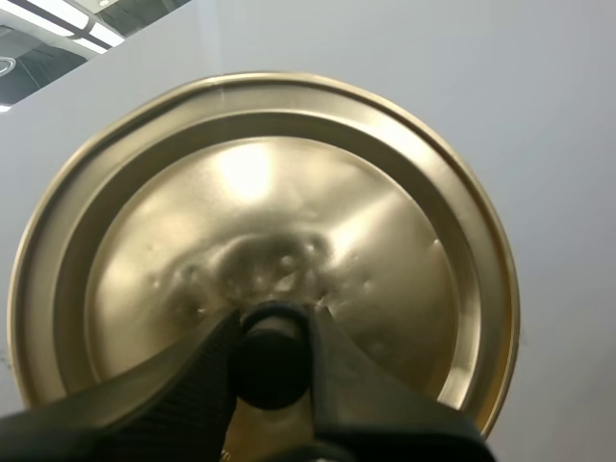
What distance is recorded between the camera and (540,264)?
1.076 ft

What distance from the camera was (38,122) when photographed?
0.950 feet

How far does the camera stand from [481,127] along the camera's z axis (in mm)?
309

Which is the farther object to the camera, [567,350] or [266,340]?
[567,350]

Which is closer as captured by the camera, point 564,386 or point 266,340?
point 266,340

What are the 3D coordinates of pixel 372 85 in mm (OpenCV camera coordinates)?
(47, -119, 306)

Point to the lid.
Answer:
[260, 220]

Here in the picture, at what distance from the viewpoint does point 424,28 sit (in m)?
0.303

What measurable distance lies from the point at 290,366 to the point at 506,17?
334 mm

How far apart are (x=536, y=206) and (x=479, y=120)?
0.312 ft

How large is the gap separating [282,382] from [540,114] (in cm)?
31.9

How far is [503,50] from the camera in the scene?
30.5cm

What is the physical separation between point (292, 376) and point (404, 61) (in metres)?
0.274

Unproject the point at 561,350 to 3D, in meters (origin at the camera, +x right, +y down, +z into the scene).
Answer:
(0.217, 0.107, 0.326)

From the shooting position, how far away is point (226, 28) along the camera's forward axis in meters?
0.295

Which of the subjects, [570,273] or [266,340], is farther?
[570,273]

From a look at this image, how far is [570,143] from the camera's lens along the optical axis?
33.1cm

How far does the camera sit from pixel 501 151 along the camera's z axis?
0.323 metres
